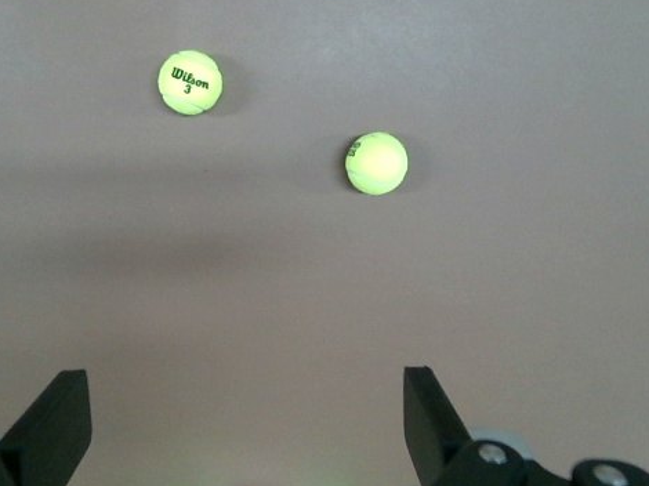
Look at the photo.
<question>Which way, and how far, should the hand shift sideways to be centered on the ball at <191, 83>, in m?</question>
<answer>That's 0.080 m to the left.</answer>
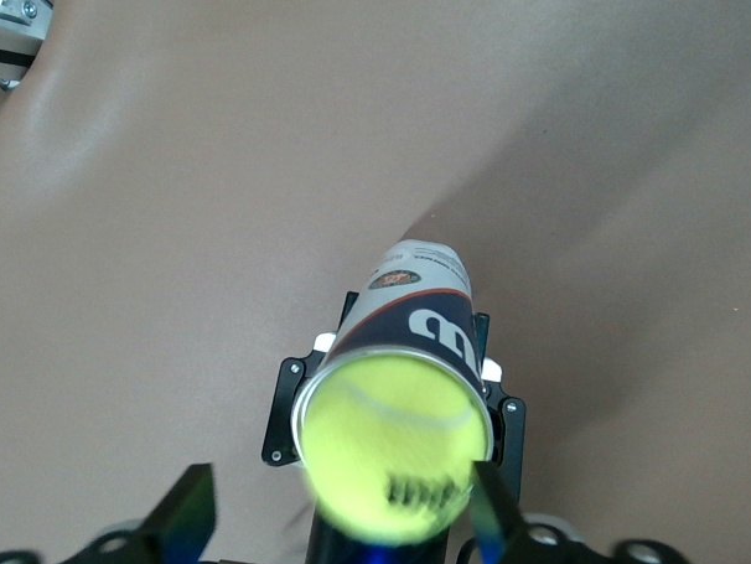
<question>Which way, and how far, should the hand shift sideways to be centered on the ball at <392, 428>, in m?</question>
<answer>That's 0.016 m to the right.</answer>
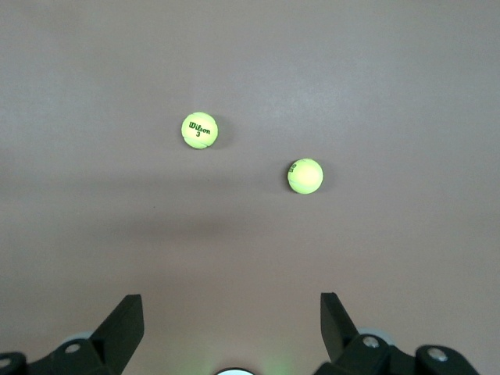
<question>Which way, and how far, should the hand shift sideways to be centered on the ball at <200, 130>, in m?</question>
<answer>That's 0.080 m to the left.</answer>
